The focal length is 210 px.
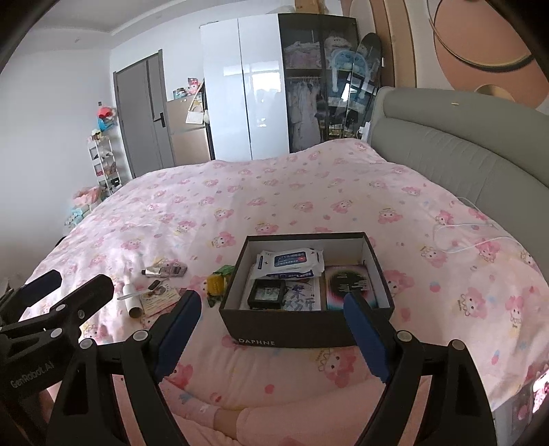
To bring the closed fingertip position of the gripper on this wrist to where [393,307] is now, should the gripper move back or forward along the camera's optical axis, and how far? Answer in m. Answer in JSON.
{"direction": "forward", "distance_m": 0.157}

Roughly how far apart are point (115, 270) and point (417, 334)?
31.87 inches

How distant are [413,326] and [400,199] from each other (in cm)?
49.3

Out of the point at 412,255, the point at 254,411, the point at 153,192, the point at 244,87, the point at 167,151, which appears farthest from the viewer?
the point at 167,151

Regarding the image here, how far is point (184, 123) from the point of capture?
1.84 m

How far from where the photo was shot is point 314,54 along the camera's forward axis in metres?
1.45

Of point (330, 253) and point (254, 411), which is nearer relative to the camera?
point (254, 411)

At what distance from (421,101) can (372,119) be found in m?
0.48

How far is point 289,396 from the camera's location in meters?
0.28

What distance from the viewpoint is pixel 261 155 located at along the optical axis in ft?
6.56

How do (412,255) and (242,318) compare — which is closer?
(242,318)

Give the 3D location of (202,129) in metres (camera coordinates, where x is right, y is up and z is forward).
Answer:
(-0.698, 1.068, 1.890)

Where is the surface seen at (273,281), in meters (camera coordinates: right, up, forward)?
(0.006, -0.101, 0.455)

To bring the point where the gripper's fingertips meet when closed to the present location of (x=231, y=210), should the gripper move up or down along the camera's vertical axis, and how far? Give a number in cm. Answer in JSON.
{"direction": "up", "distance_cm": 13.4}

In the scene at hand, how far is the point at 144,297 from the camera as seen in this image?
0.47 m

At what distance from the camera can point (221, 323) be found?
41.7cm

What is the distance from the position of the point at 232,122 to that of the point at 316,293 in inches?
74.55

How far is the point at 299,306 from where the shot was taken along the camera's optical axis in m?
0.40

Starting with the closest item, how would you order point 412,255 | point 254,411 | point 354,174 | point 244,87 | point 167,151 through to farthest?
1. point 254,411
2. point 412,255
3. point 354,174
4. point 244,87
5. point 167,151

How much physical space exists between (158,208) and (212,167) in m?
0.43

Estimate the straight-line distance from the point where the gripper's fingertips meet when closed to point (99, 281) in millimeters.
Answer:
113

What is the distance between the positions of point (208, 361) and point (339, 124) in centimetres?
215.1

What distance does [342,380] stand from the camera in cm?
29.4

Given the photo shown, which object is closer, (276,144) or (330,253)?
(330,253)

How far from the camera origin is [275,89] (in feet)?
5.35

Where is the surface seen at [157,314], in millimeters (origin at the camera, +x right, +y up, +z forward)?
(-273, -190, 432)

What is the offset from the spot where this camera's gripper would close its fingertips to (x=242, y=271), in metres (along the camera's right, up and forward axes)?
(-0.066, -0.045, 0.333)
